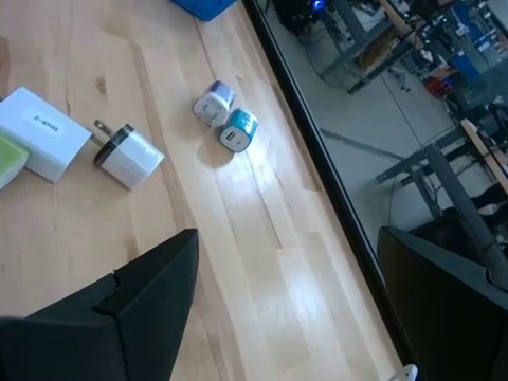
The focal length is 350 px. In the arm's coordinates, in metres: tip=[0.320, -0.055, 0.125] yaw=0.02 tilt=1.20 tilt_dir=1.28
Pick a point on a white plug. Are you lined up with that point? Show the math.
White plug: at (129, 153)
Where the gripper would land if it went straight down: (125, 352)
Offset right in the image ≈ -0.041 m
Offset up in the image ≈ 0.110 m
Image right, in the arm's axes = (cos(yaw), sin(yaw)) = (cos(0.02), sin(0.02)) = (1.000, 0.020)
Image up, in the arm's axes = (-sin(yaw), cos(yaw)) = (-0.020, 1.000)
Move = offset right × image right + offset up × image up = -0.041 × (1.000, 0.020) + 0.110 × (-0.020, 1.000) = (-0.043, 0.109) m
New position = tip + move = (0.320, -0.055) + (-0.043, 0.109) = (0.277, 0.054) m
Distance to move = √((-0.043)² + 0.109²) = 0.117 m
Lined up (within 0.02 m)? 0.117 ≥ 0.02, so no
